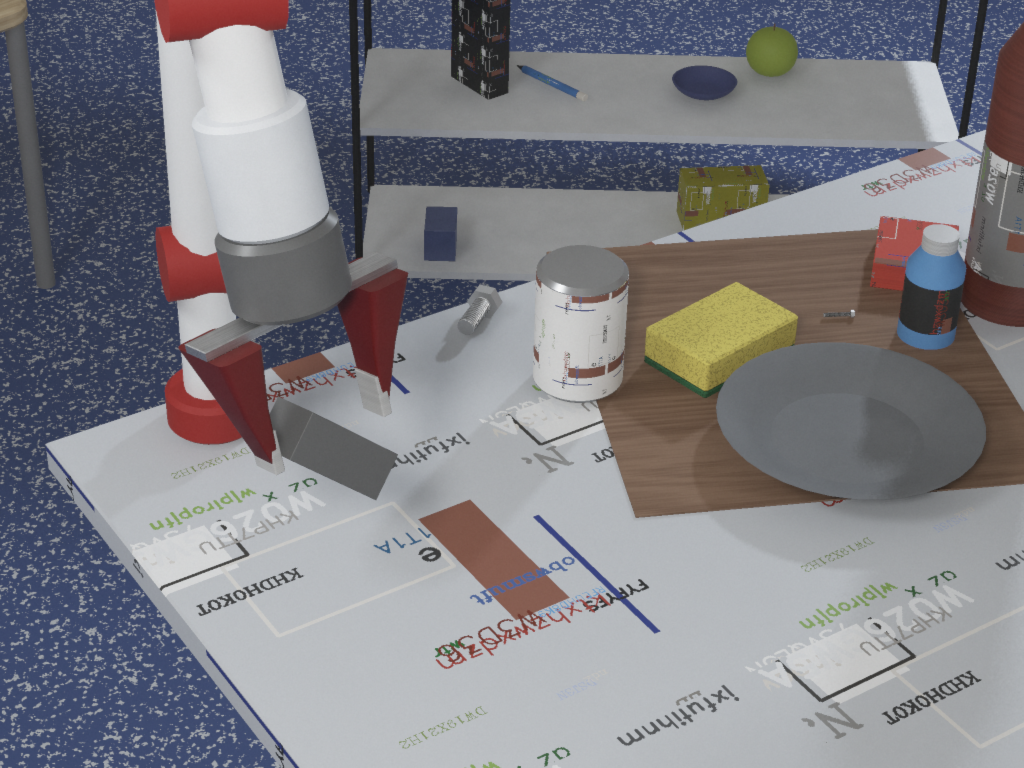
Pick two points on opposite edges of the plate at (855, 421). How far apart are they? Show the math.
True span ≈ 21.0 cm
Edges: (717, 403), (985, 438)
Span in the image = √((985 − 717)² + (438 − 403)²) = 270 px
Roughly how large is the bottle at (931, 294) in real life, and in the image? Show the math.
True span ≈ 10.7 cm
Edges: (922, 348), (943, 225)
Span in the image = √((943 − 922)² + (348 − 225)²) = 125 px
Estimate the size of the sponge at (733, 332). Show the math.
True span ≈ 12.0 cm
Edges: (660, 370), (783, 308)
Span in the image = √((783 − 660)² + (370 − 308)²) = 138 px
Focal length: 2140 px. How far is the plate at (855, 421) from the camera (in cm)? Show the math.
Distance = focal length × true span / span in the image = 2140 × 21.0 / 270 = 166.4 cm
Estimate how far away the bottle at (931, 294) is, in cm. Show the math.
Distance = focal length × true span / span in the image = 2140 × 10.7 / 125 = 183.2 cm
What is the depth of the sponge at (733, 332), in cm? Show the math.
Distance = focal length × true span / span in the image = 2140 × 12.0 / 138 = 186.1 cm
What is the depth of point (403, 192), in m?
3.456
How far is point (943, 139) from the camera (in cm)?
312.8
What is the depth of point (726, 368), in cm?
175.2
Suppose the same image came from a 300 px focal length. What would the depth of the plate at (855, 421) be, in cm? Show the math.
Distance = focal length × true span / span in the image = 300 × 21.0 / 270 = 23.3 cm
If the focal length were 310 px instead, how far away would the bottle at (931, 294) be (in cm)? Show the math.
Distance = focal length × true span / span in the image = 310 × 10.7 / 125 = 26.5 cm
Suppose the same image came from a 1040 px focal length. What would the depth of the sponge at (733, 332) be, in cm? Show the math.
Distance = focal length × true span / span in the image = 1040 × 12.0 / 138 = 90.4 cm
